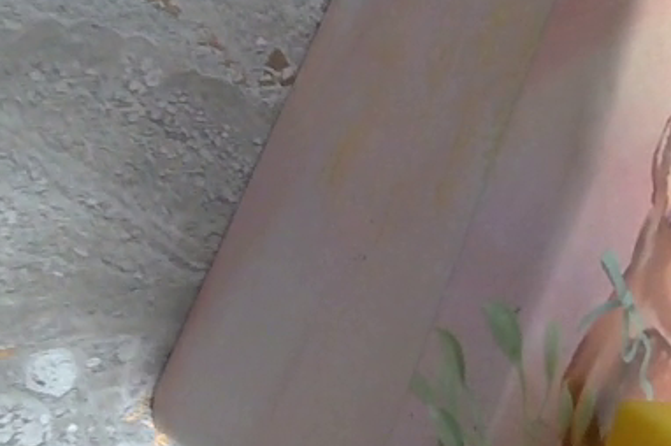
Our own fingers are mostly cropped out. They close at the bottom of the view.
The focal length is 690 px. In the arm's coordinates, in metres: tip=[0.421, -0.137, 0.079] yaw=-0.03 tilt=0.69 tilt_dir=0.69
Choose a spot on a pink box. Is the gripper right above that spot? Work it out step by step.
Pink box: pixel (517, 215)
Spot straight below the gripper: (97, 337)
Gap right in the picture ≈ 0.030 m
Gap up in the picture ≈ 0.030 m
Picture right, in the arm's axes = (cos(yaw), sin(yaw)) = (cos(-0.03), sin(-0.03)) = (1.000, -0.030)
Picture up, in the arm's axes = (-sin(yaw), cos(yaw)) = (0.030, 1.000)
Move = gap right × picture right + gap up × picture up = 0.030 × (1.000, -0.030) + 0.030 × (0.030, 1.000) = (0.031, 0.029) m
Target = tip + move = (0.421, -0.137) + (0.031, 0.029) = (0.452, -0.108) m
Length of the move = √(0.031² + 0.029²) = 0.042 m
Lined up (within 0.02 m)? 0.042 ≥ 0.02, so no
